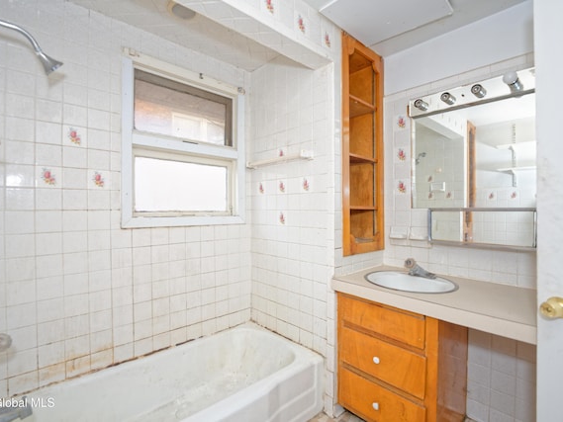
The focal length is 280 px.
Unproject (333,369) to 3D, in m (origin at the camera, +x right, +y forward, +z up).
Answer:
(0.30, 1.67, -0.93)

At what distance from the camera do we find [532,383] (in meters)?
1.49

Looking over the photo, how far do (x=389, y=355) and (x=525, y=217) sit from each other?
989 millimetres

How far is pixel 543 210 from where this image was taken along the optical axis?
951 mm

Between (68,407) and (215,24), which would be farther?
(215,24)

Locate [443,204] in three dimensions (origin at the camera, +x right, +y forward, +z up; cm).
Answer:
(99, 177, 4)

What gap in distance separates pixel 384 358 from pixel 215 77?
2.05m

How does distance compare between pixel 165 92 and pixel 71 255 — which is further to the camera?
pixel 165 92

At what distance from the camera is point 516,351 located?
1.54 metres

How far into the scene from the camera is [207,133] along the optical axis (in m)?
2.02

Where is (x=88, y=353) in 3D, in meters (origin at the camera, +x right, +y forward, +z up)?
(-1.05, 1.49, -0.77)

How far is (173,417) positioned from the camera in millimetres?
1570

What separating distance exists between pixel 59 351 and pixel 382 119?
7.79ft

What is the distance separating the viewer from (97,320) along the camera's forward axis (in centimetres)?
151

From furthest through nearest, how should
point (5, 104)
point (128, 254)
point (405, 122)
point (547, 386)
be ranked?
point (405, 122) > point (128, 254) > point (5, 104) > point (547, 386)

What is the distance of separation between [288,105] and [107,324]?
174cm

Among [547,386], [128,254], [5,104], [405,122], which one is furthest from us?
[405,122]

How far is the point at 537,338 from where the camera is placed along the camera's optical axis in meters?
0.99

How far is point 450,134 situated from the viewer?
176cm

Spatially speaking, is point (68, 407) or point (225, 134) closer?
point (68, 407)

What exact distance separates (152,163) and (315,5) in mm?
1301

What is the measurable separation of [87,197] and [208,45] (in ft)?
3.98

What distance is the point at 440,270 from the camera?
1.80 meters
